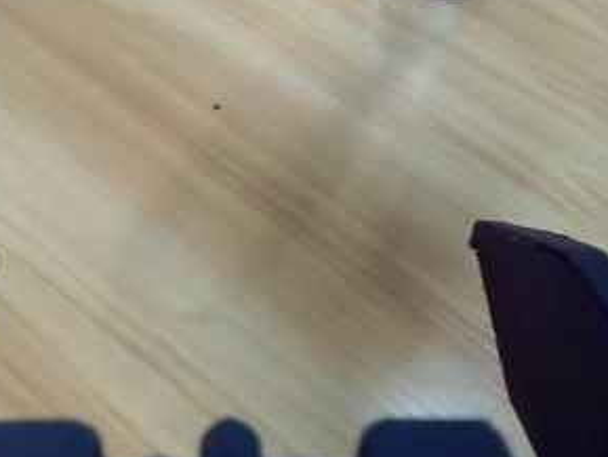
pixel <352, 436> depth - 24.4 centimeters
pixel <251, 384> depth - 25.0 centimeters
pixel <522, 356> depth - 10.6 centimeters
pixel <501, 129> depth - 26.2 centimeters
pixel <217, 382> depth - 25.2 centimeters
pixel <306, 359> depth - 25.1 centimeters
